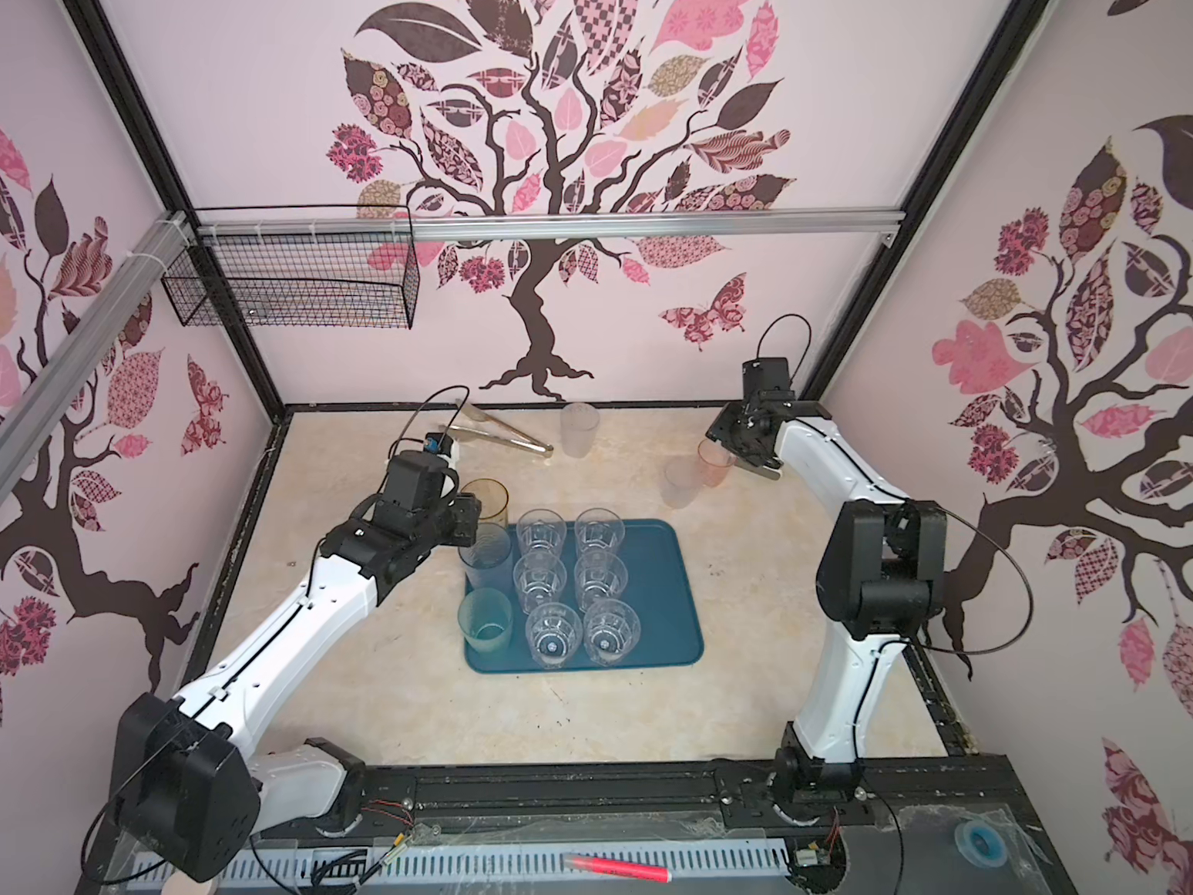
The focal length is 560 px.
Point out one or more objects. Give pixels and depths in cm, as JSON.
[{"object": "clear glass near pink", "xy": [542, 531], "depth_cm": 100.8}, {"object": "clear glass", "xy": [611, 629], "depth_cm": 89.8}, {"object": "clear glass back tall", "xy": [579, 421], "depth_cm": 112.3}, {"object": "clear tumbler glass", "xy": [596, 576], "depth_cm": 94.2}, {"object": "green plastic cup", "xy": [485, 614], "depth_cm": 86.8}, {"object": "grey blue plastic cup", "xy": [485, 566], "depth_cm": 92.6}]
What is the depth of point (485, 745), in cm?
80.8
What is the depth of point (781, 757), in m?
0.689
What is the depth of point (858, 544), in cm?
53.7
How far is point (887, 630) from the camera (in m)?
0.570
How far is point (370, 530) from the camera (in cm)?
57.9
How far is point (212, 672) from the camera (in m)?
0.443
